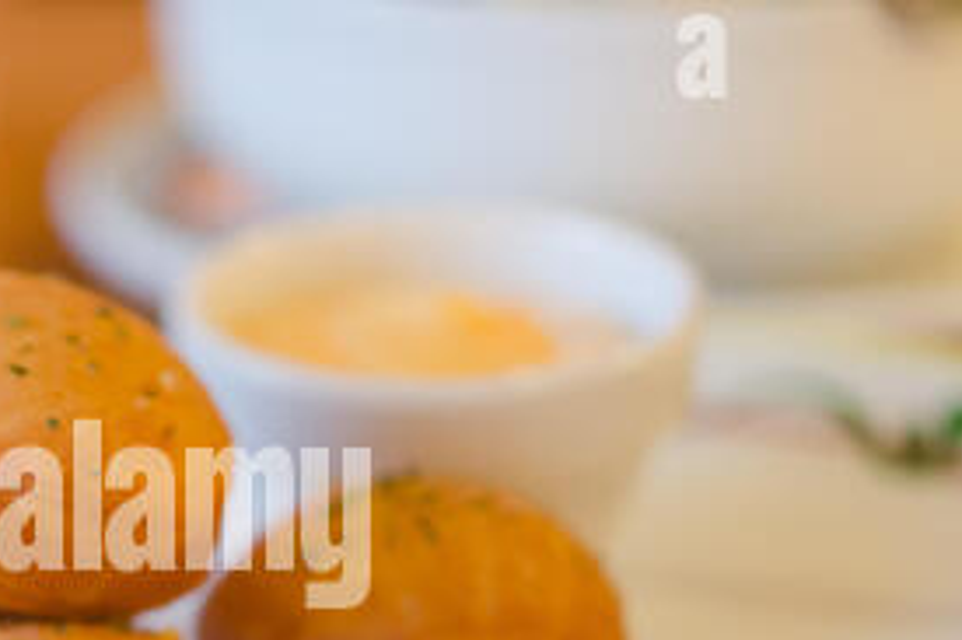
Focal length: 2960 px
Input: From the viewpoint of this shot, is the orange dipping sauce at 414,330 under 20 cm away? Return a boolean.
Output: false
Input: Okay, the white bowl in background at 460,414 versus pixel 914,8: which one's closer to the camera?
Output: Of the white bowl in background at 460,414 and pixel 914,8, the lower depth value goes to the white bowl in background at 460,414.
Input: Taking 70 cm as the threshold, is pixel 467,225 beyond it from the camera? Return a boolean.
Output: false
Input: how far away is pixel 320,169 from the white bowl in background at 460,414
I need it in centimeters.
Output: The estimated distance from pixel 320,169 to the white bowl in background at 460,414 is 16.2 cm.
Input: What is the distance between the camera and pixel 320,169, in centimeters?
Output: The estimated depth of pixel 320,169 from the camera is 53.8 cm.
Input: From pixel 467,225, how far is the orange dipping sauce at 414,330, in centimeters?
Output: The distance of pixel 467,225 from the orange dipping sauce at 414,330 is about 3.6 cm.
